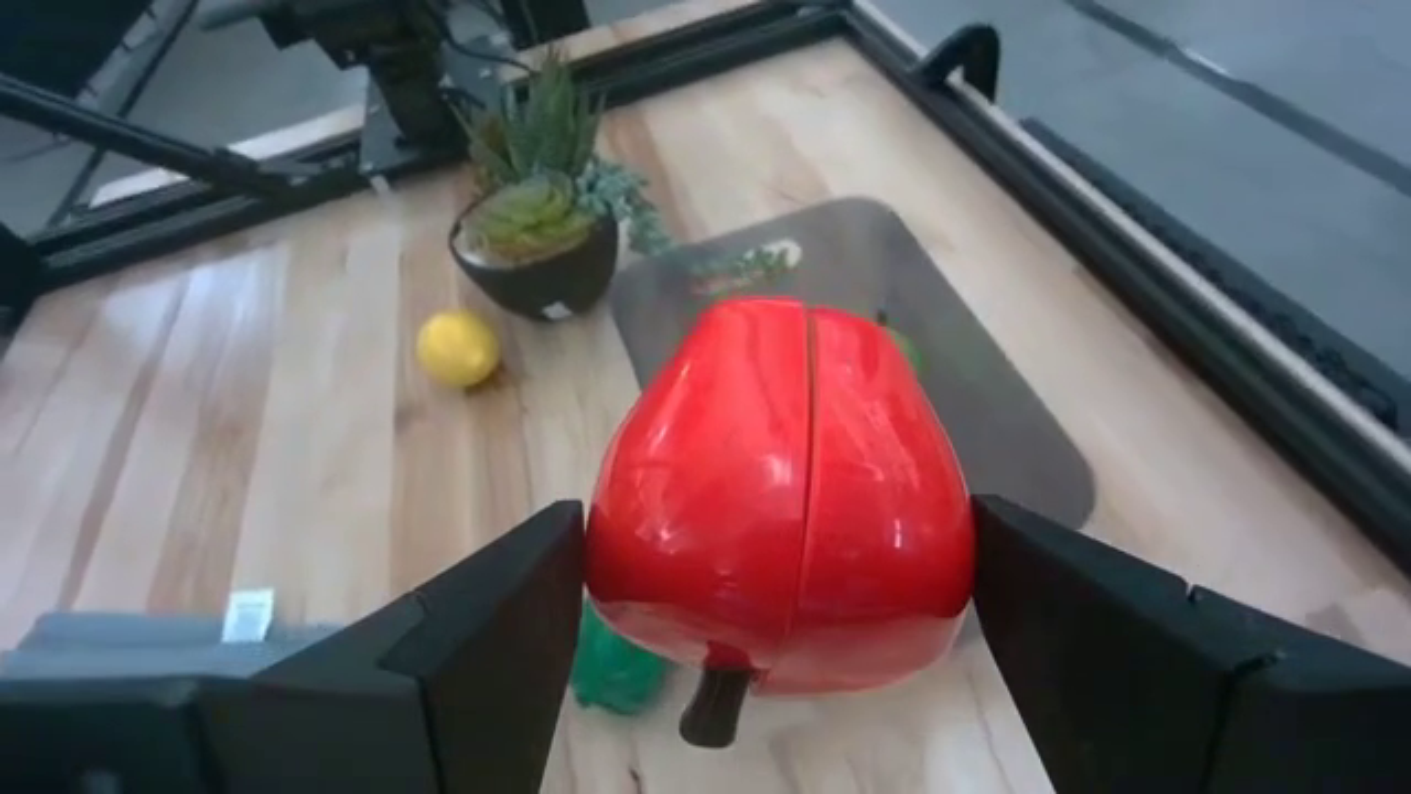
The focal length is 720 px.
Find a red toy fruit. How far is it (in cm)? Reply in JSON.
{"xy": [781, 532], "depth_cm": 8.6}
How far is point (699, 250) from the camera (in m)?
0.346
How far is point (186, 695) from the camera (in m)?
0.035
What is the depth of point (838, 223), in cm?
34.8
